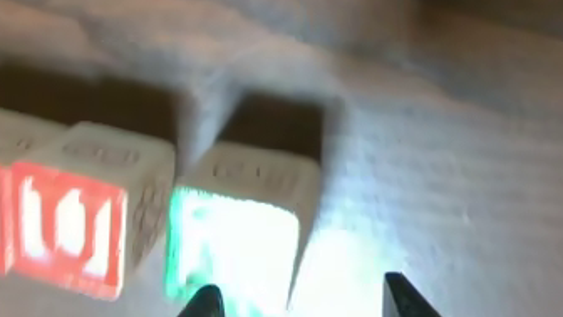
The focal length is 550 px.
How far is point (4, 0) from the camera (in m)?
0.147
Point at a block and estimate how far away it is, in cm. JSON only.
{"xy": [94, 180], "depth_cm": 12.5}
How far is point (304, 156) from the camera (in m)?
0.144
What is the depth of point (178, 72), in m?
0.144
